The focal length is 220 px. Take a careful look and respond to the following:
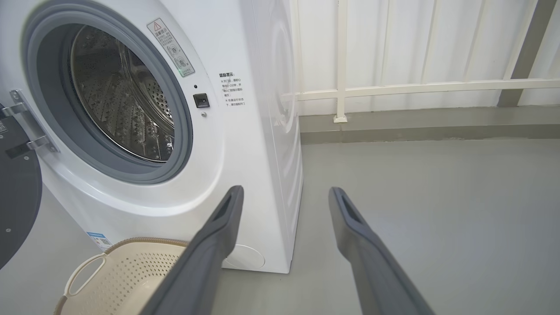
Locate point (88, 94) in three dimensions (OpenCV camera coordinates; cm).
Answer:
(-45.8, -15.0, 50.0)

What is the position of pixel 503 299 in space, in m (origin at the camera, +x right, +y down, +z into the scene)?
(0.477, 0.304, 0.425)

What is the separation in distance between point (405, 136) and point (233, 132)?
3.125ft

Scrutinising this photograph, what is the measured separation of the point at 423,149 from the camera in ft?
3.102

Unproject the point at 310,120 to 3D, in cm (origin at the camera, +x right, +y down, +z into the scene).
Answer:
(17.4, -20.4, 119.6)

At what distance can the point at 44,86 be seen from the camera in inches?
15.29

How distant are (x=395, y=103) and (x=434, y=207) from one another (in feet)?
2.147

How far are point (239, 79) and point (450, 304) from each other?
612 millimetres

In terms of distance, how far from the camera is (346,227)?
0.268 feet

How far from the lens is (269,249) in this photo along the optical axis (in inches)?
19.07

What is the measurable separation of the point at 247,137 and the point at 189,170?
0.166m

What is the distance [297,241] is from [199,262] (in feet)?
2.016

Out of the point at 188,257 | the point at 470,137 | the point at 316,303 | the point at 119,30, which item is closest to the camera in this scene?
the point at 188,257

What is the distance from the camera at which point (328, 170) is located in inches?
35.70

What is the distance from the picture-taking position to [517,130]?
2.998ft

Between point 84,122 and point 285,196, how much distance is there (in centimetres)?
49.6

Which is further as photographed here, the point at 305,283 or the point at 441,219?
the point at 441,219

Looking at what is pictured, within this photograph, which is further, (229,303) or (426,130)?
(426,130)

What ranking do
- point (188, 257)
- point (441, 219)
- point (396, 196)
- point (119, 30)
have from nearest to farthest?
point (188, 257), point (119, 30), point (441, 219), point (396, 196)

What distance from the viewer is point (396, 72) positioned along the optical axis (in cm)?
100.1

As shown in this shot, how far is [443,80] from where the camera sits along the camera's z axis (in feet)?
3.247

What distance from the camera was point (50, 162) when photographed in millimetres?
471

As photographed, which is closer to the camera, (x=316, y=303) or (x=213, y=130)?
(x=213, y=130)
